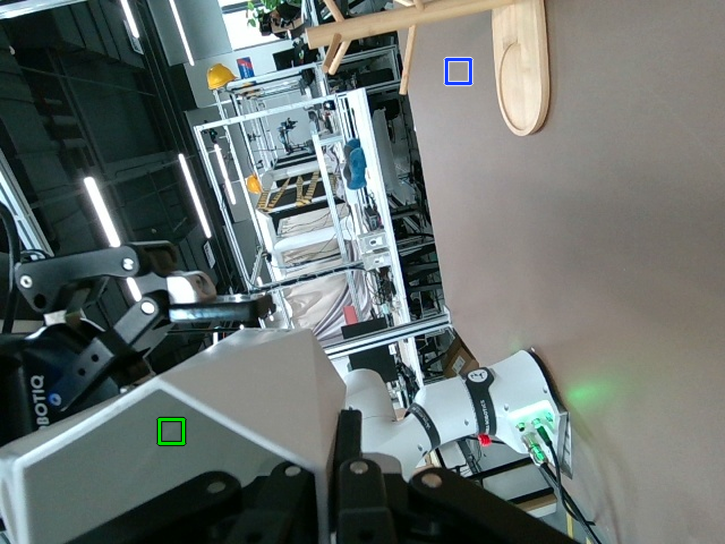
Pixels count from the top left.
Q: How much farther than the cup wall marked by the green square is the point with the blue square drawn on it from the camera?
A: It's 76.2 centimeters farther away.
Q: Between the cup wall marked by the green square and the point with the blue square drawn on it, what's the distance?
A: roughly 93.8 centimeters
